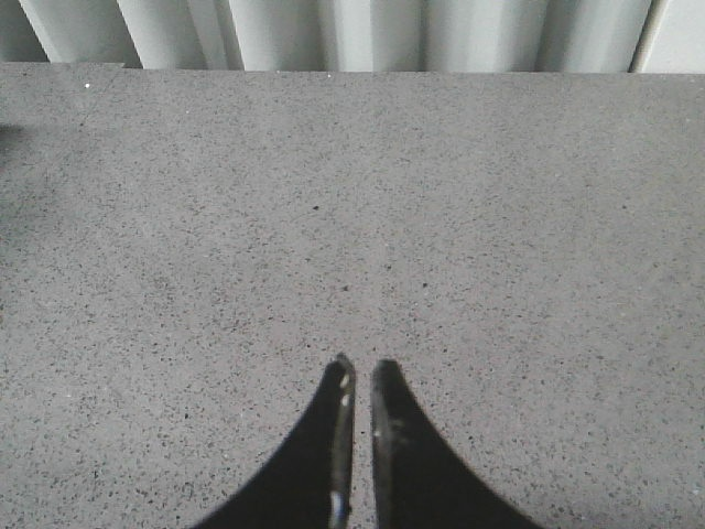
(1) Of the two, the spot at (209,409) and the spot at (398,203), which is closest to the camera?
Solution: The spot at (209,409).
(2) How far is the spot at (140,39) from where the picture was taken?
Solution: 24.2 inches.
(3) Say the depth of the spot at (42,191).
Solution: 19.9 inches.
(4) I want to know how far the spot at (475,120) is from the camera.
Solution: 21.1 inches.
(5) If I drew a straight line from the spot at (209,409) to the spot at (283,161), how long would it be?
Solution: 9.8 inches.
